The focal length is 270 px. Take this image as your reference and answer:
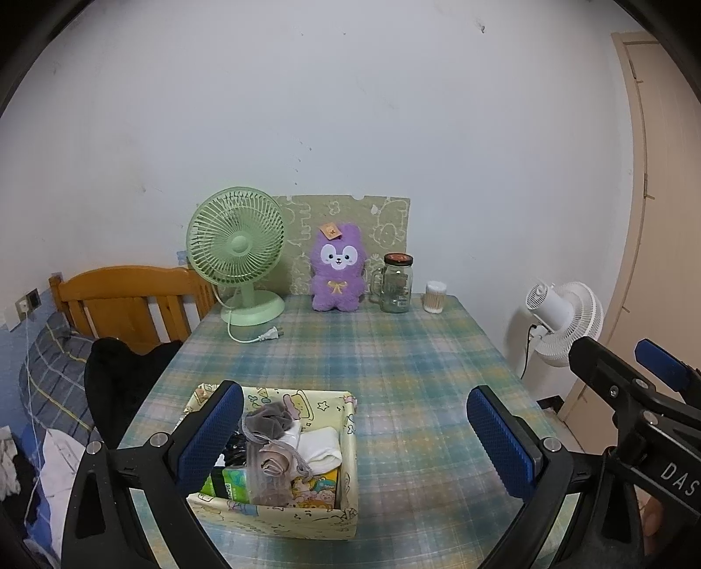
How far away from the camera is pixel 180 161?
562 millimetres

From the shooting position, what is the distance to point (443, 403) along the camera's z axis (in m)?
0.41

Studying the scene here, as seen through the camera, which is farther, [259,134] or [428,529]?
[259,134]

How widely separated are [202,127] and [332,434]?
0.78m

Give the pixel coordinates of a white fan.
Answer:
(565,324)

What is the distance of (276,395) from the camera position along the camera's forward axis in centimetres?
29.7

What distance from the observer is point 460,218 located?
698 mm

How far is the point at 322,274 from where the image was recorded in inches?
25.93

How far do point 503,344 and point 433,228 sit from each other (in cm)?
54.0

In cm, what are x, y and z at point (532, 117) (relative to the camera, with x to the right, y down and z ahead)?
(56.1, -59.1, 54.5)

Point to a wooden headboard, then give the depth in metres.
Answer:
(131, 298), 0.695 metres

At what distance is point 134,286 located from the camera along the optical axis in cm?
67.7

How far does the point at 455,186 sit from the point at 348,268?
1.247 feet

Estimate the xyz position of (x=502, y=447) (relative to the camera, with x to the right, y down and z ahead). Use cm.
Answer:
(4.8, 4.6, 6.9)

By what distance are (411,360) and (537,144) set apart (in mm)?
779

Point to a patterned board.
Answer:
(386, 223)

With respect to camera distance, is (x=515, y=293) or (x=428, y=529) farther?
(x=515, y=293)

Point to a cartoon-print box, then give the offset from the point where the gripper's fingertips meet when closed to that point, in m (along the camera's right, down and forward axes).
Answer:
(345, 442), offset (-0.007, 0.102, 0.116)

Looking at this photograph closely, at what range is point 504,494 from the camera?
0.24 metres

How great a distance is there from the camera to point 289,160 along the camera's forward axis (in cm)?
60.4

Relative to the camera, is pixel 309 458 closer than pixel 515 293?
Yes
